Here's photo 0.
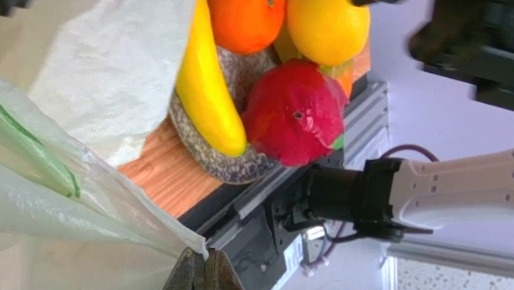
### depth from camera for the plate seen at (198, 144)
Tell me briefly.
The plate seen at (198, 144) sits about 44.9 centimetres away.

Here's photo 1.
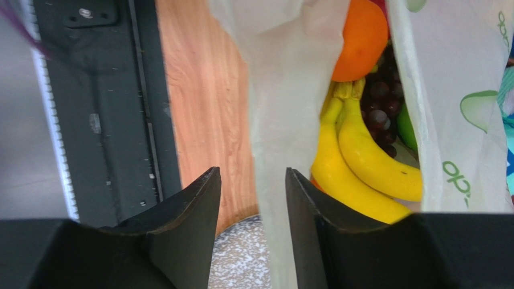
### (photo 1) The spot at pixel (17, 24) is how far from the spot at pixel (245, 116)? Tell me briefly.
That's roughly 31.4 centimetres.

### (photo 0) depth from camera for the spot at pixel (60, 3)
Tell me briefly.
Its depth is about 25.9 centimetres.

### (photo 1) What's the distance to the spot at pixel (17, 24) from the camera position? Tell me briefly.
32.8 centimetres from the camera.

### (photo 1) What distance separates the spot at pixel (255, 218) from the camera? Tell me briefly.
Maybe 35.8 centimetres.

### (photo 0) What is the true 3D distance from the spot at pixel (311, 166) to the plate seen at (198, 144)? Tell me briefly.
Around 23.9 centimetres.

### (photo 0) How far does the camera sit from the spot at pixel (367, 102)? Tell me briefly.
Depth: 84.6 centimetres.

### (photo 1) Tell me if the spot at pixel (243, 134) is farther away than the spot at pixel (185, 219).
Yes

